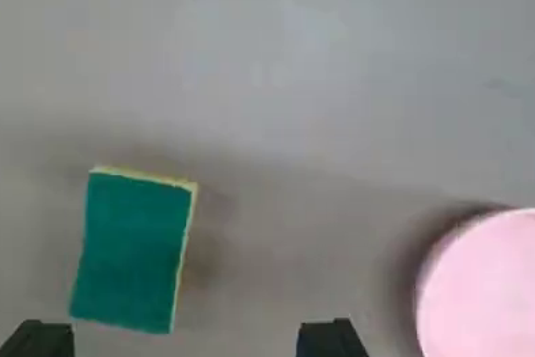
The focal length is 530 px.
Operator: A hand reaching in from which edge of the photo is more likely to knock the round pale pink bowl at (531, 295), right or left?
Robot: right
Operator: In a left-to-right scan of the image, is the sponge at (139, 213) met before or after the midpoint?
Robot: before
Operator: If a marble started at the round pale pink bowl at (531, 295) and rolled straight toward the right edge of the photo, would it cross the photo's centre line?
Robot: no
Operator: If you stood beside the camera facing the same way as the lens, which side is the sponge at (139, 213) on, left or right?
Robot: left
